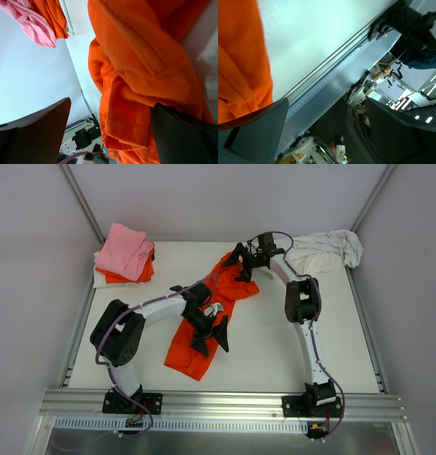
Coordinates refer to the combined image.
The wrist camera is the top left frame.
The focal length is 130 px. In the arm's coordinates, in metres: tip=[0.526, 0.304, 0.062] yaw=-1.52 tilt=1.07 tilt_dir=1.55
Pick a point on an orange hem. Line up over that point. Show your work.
Orange hem: at (136, 112)
Where the gripper would land: (143, 83)
Offset right in the image ≈ 0.035 m (measured parallel to the ground, though from here the point appears left of the landing spot)
Offset up in the image ≈ 0.014 m (measured parallel to the ground, though from here the point appears below the landing spot)
Image right, in the arm's axes = (cos(yaw), sin(yaw)) = (cos(-1.52), sin(-1.52)) = (0.051, -0.999)
Image up, in the arm's axes = (-sin(yaw), cos(yaw)) = (0.999, 0.051)
Move = offset right × image right + offset up × image up = 0.035 × (0.051, -0.999) + 0.014 × (0.999, 0.051) = (0.016, -0.034) m
Goal = tip + move = (0.526, 0.304) + (0.016, -0.034) = (0.542, 0.270) m
Length of the move = √(0.016² + (-0.034)²) = 0.038 m
Lined up to begin with (within 0.02 m)? 0.038 ≥ 0.02, so no
